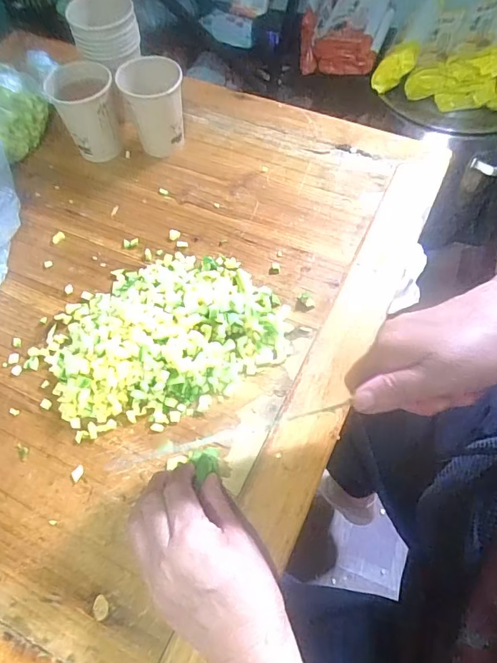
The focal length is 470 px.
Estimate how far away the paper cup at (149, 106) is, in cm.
55.3
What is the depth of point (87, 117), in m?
0.516
